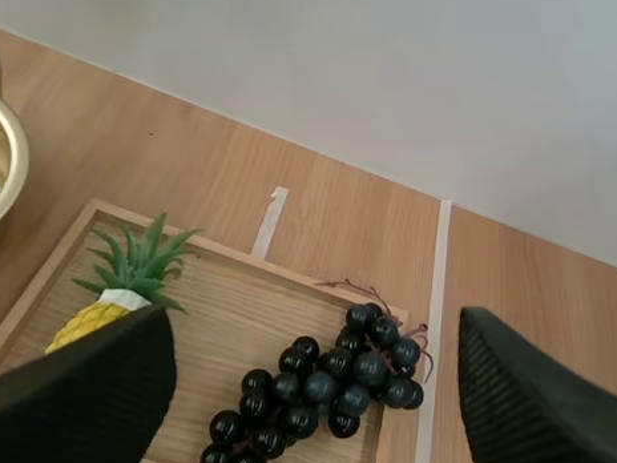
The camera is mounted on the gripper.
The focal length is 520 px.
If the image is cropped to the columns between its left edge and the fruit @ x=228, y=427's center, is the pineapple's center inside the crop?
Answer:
yes
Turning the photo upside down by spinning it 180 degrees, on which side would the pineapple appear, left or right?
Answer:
right
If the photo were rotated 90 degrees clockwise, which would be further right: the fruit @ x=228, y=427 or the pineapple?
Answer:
the pineapple
